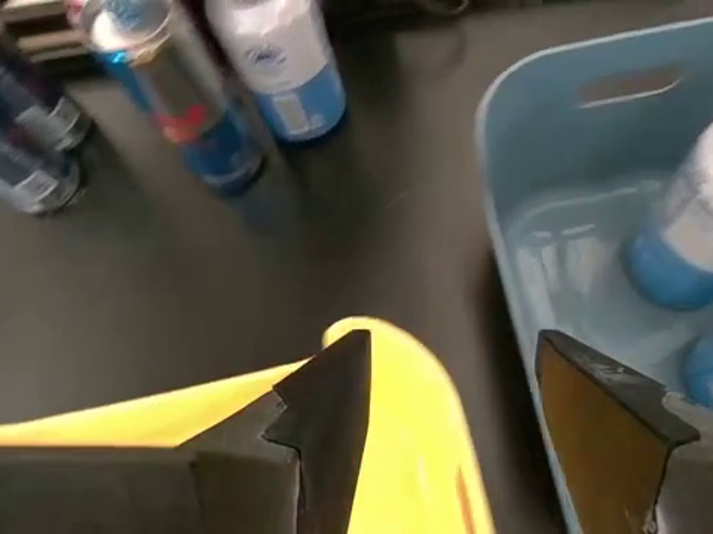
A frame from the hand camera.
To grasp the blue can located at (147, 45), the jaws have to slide left.
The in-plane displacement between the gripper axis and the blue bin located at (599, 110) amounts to 3.9 inches to the right and 1.7 inches up.
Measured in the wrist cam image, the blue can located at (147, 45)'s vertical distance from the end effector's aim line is 3.0 inches up.
